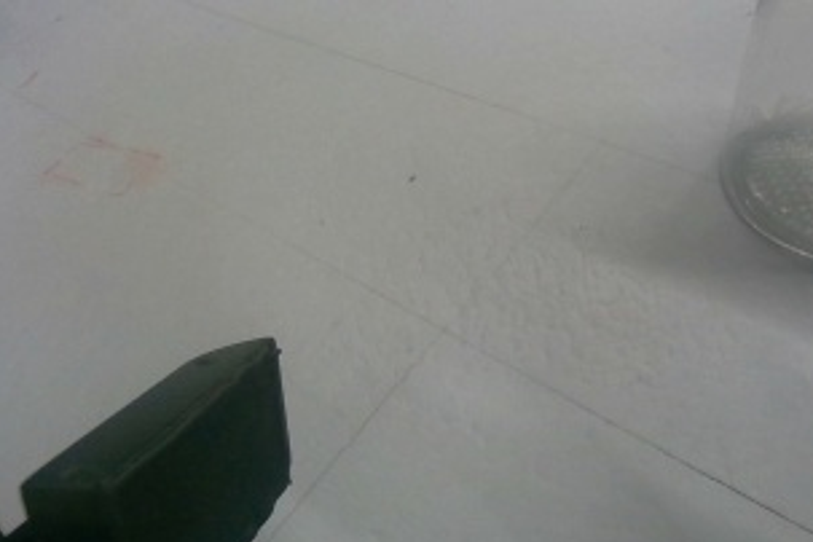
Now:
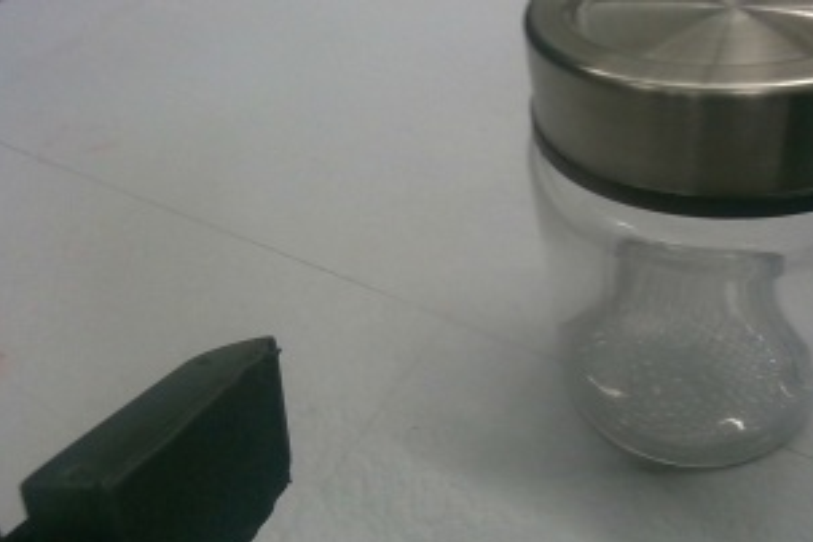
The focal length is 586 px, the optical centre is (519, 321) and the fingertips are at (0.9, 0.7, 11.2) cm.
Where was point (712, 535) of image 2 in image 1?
out of view
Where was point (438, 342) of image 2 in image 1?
[595, 160]
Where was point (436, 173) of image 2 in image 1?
[576, 19]
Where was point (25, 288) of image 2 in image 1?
[168, 102]
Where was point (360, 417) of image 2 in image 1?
[525, 218]
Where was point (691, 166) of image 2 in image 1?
out of view
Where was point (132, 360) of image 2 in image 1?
[287, 165]
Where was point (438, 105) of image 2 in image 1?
out of view
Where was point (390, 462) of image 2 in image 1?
[560, 255]
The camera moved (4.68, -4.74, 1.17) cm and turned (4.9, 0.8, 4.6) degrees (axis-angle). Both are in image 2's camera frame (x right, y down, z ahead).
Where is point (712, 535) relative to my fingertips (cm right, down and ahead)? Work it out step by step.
Same point in image 1: out of view, so can't triangulate
Depth by eye ≈ 14.6 cm
Right of the camera = (x − centre x) × depth / focal length = (712 − 519) × 14.6 / 586 = 4.8 cm
Down from the camera = (y − centre y) × depth / focal length = (535 − 321) × 14.6 / 586 = 5.3 cm
From the fingertips = (right, down, depth) − fingertips = (4.8, 5.3, 14.6) − (0.9, 0.7, 11.2) = (3.9, 4.6, 3.4) cm
If I closed now, would that point be between the fingertips? no
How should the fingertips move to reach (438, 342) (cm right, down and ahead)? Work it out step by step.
Same point in image 1: (595, 160)
Lens distortion: small
Corrected for the turn = (595, 160) rotated by (-4.9, -0.8, -4.6) degrees = (574, 208)
Disparity in x = 574 − 438 = 136 px
Pixels from centre = 574 − 519 = 55 px
Depth = (focal length × move right − pixels from centre × move ahead) / disparity = (586 × 4.68 − 55 × 1.17) / 136 = (2742.48 − 64.35) / 136 = 2678.13 / 136 = 19.7 cm
Right of the camera = (x − centre x) × depth / focal length = (438 − 519) × 19.7 / 586 = -2.7 cm
Down from the camera = (y − centre y) × depth / focal length = (342 − 321) × 19.7 / 586 = 0.7 cm
From the fingertips = (right, down, depth) − fingertips = (-2.7, 0.7, 19.7) − (0.9, 0.7, 11.2) = (-3.6, 0.0, 8.5) cm
If I closed now, would that point be between the fingertips? no
